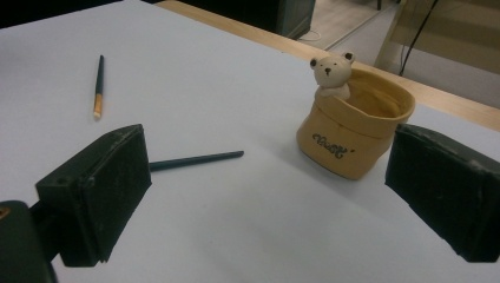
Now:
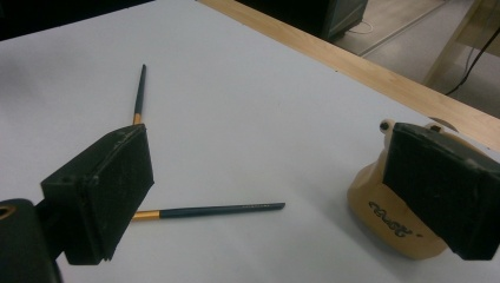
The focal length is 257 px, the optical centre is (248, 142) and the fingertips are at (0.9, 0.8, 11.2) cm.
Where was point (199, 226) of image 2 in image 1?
[168, 176]
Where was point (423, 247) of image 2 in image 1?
[358, 163]
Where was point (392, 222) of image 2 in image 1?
[331, 146]
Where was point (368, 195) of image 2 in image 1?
[311, 129]
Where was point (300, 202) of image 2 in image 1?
[256, 149]
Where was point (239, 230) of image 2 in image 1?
[205, 176]
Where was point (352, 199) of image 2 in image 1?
[300, 141]
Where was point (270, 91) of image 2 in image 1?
[225, 71]
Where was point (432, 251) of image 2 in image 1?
[365, 167]
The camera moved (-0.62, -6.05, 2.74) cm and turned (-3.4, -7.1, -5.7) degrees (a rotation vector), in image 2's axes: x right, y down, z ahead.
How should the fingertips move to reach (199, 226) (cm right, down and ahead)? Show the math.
Match in image 1: (168, 176)
Lens distortion: small
Without the rotation = (168, 176) rotated by (3.4, 7.1, 5.7) degrees = (200, 154)
Shift in y = 154 − 226 = -72 px
Pixels from centre = 154 − 142 = 12 px
Depth = (focal length × move down − pixels from centre × move ahead) ÷ shift = (257 × (-6.05) − 12 × 2.74) ÷ (-72) = (-1554.85 − 32.88) ÷ (-72) = -1587.73 ÷ (-72) = 22.1 cm
Right of the camera = (x − centre x) × depth ÷ focal length = (199 − 248) × 22.1 ÷ 257 = -4.2 cm
Down from the camera = (y − centre y) × depth ÷ focal length = (226 − 142) × 22.1 ÷ 257 = 7.2 cm
From the fingertips = (right, down, depth) − fingertips = (-4.2, 7.2, 22.1) − (0.9, 0.8, 11.2) = (-5.1, 6.4, 10.9) cm
Between the fingers? no
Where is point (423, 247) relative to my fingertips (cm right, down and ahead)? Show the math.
Match in image 1: (358, 163)
Lens distortion: small
Without the rotation = (358, 163) rotated by (3.4, 7.1, 5.7) degrees = (395, 162)
Shift in y = 162 − 247 = -85 px
Pixels from centre = 162 − 142 = 20 px
Depth = (focal length × move down − pixels from centre × move ahead) ÷ shift = (257 × (-6.05) − 20 × 2.74) ÷ (-85) = (-1554.85 − 54.8) ÷ (-85) = -1609.65 ÷ (-85) = 18.9 cm
Right of the camera ≈ 13.1 cm
Down from the camera ≈ 7.8 cm
From the fingertips = (right, down, depth) − fingertips = (13.1, 7.8, 18.9) − (0.9, 0.8, 11.2) = (12.2, 7.0, 7.7) cm
Between the fingers? no
